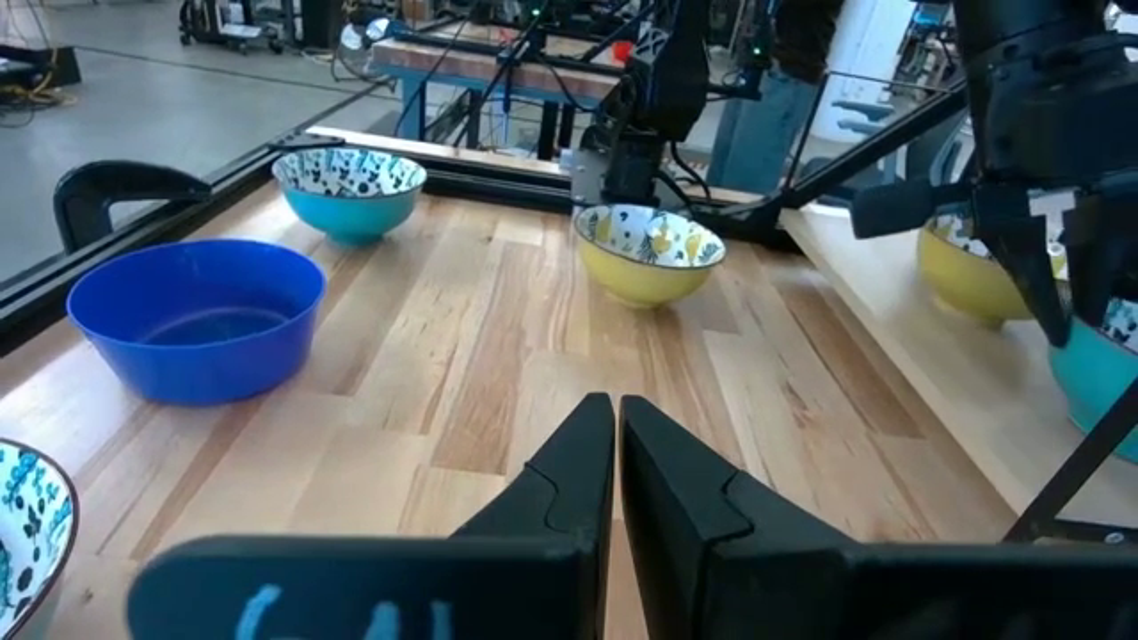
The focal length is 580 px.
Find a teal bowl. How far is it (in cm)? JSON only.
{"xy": [361, 180], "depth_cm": 52.5}
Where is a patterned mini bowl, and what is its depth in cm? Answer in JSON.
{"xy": [969, 283], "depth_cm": 39.8}
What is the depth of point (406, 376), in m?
0.34
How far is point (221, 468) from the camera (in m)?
0.26
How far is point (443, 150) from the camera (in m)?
0.70
